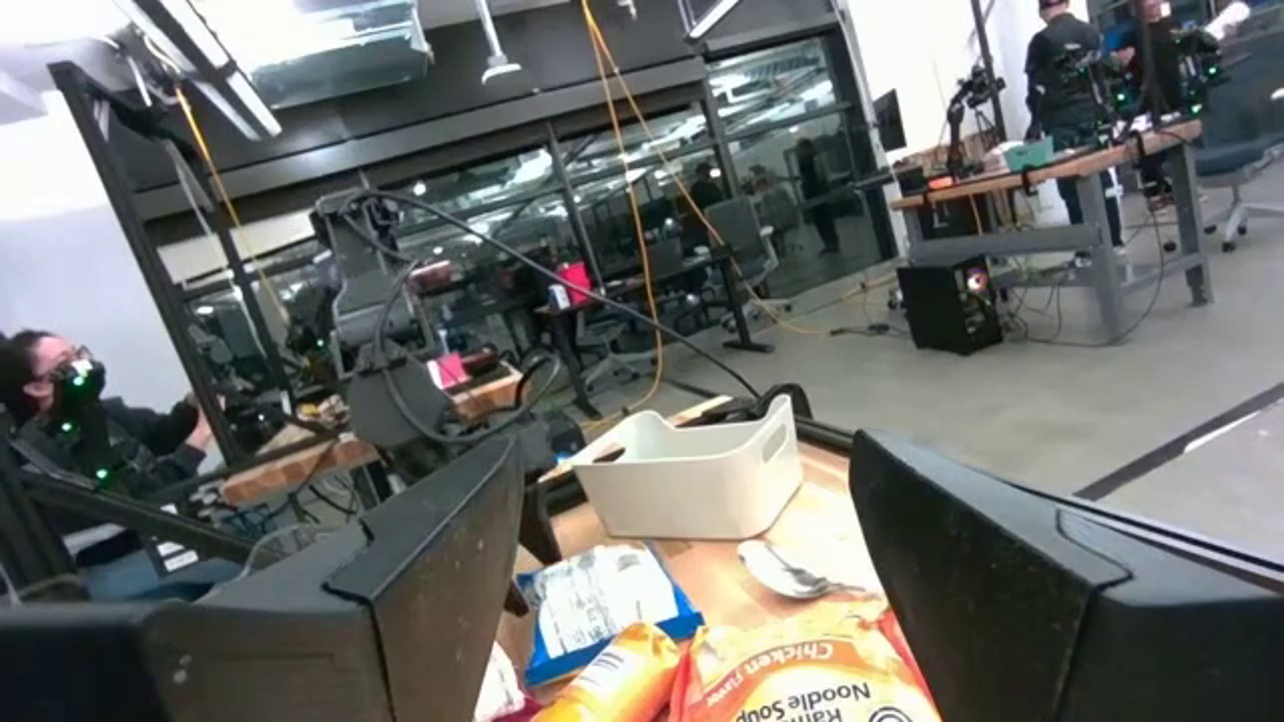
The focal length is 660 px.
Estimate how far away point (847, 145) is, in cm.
522.7
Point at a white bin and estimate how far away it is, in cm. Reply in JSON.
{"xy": [703, 482], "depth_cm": 54.5}
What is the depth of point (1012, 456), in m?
2.258
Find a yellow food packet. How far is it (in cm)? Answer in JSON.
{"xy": [616, 692], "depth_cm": 35.3}
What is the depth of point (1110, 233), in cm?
283.8
